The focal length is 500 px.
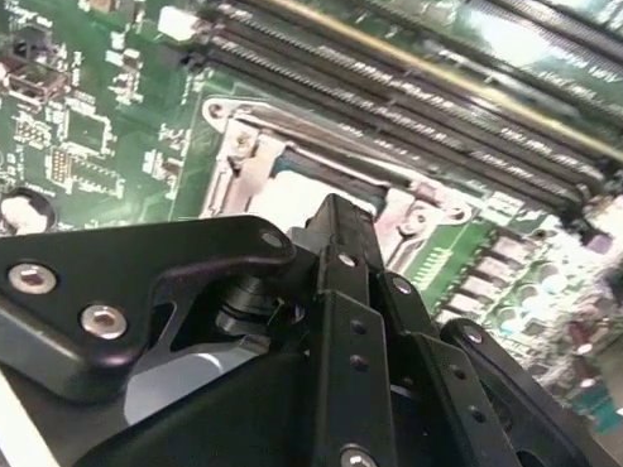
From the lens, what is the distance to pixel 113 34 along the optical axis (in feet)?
0.555

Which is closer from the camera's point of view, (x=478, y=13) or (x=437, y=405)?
(x=437, y=405)

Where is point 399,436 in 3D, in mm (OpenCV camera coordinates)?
(15, 33, 81)

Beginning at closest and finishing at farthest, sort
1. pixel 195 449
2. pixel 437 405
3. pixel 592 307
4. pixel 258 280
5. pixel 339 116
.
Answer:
1. pixel 195 449
2. pixel 437 405
3. pixel 258 280
4. pixel 339 116
5. pixel 592 307

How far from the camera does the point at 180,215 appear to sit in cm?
20.8

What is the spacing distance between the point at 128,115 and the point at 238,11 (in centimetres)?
6.0

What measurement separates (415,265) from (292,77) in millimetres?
89

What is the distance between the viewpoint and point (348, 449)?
6.3 cm

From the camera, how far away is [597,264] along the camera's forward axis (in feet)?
0.628

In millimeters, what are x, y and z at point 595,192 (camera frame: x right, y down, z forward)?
(94, -14, 166)

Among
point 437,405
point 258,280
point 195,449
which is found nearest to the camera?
point 195,449

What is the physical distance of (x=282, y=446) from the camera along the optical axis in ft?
0.225

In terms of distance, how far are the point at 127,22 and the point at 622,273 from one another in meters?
0.202

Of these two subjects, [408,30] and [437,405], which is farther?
[408,30]

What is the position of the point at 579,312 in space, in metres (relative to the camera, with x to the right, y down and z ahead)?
(0.111, 0.033, 0.206)

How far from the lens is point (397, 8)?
15.1 cm

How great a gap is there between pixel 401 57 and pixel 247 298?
0.096 meters

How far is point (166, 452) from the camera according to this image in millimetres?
60

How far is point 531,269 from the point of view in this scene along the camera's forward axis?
7.77 inches

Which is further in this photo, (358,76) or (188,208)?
(188,208)

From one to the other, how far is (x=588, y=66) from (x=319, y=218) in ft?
0.308

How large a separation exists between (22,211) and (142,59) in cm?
9.1

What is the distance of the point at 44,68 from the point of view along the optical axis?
0.590 feet
